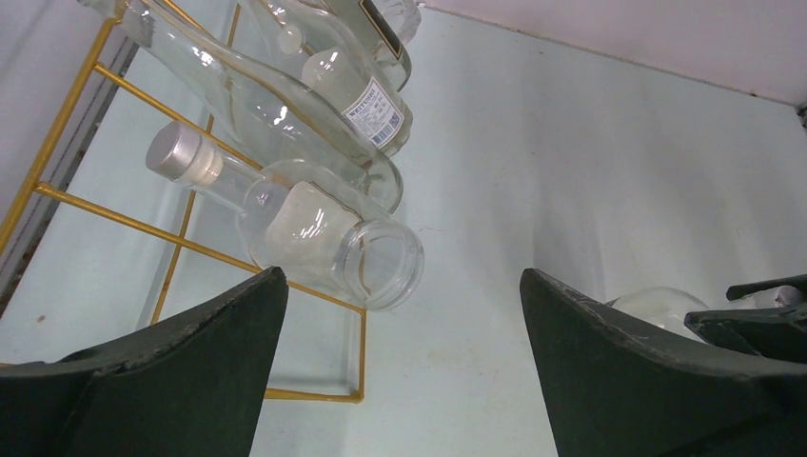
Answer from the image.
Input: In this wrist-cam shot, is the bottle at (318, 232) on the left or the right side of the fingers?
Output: left
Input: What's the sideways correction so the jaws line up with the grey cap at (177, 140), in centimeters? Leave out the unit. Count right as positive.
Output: -12.4
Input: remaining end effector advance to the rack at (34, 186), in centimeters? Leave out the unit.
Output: 6.4
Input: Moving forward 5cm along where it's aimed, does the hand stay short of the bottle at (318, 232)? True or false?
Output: true
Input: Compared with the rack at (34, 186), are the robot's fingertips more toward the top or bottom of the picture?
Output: bottom
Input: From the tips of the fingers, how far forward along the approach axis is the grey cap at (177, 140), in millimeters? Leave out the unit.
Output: 101
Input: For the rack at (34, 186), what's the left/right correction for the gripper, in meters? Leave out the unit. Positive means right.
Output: -0.182
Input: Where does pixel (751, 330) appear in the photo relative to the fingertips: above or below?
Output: below
